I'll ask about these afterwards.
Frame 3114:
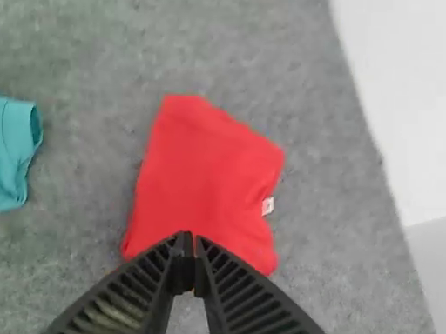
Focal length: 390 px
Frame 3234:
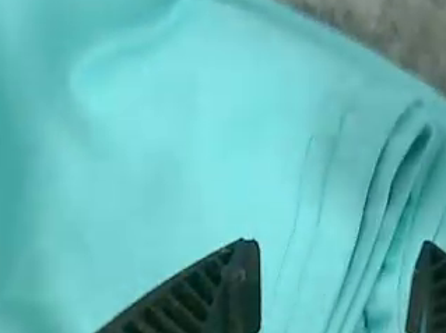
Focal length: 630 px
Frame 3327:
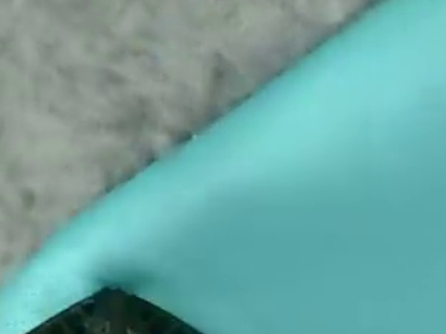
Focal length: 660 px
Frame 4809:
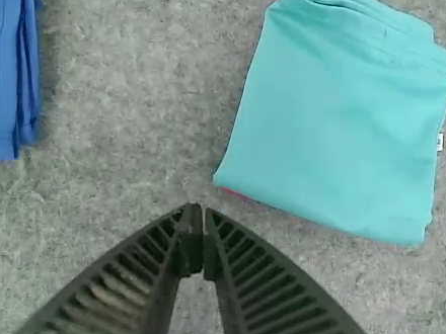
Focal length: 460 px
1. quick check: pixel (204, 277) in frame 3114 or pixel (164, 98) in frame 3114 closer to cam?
Pixel (204, 277) in frame 3114.
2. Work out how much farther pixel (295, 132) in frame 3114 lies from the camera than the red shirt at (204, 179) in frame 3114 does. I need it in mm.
125 millimeters.
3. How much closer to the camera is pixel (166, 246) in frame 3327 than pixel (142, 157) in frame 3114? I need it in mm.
240 millimeters.
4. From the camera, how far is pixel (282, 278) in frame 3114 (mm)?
400 millimeters.
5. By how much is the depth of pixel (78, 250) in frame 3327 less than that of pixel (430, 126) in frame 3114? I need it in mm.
363 millimeters.
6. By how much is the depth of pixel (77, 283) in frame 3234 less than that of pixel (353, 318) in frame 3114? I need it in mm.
218 millimeters.
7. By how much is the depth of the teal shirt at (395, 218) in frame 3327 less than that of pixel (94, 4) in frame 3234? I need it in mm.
58 millimeters.
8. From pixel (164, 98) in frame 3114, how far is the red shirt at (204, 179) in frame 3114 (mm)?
91 millimeters.
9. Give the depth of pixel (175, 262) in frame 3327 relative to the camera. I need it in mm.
137 millimeters.
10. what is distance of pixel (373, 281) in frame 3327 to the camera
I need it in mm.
141 millimeters.
